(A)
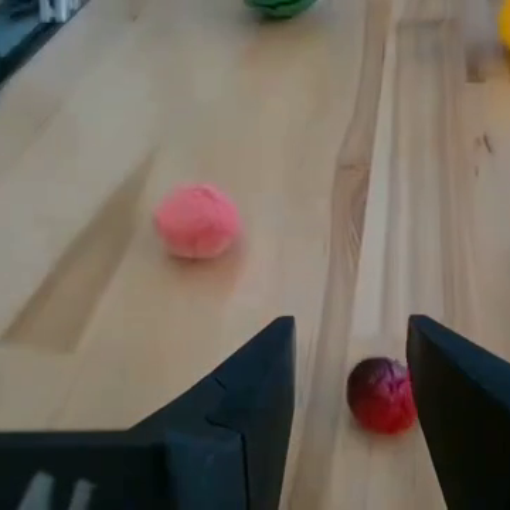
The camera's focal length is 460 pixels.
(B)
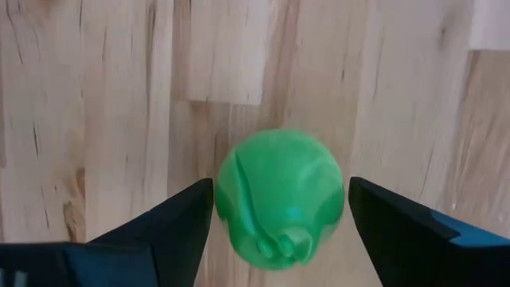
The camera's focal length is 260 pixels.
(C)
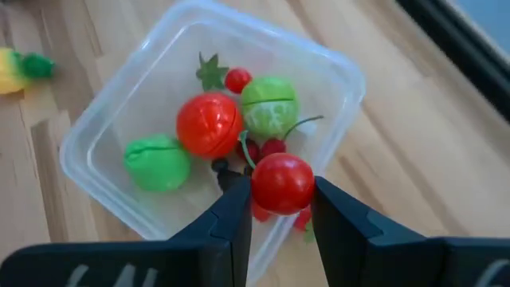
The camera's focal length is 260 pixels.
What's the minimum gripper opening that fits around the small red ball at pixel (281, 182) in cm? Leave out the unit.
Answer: 2.3
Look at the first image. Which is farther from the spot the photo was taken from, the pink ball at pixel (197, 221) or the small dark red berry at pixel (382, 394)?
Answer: pink ball
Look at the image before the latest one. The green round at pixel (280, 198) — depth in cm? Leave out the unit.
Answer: 7.5
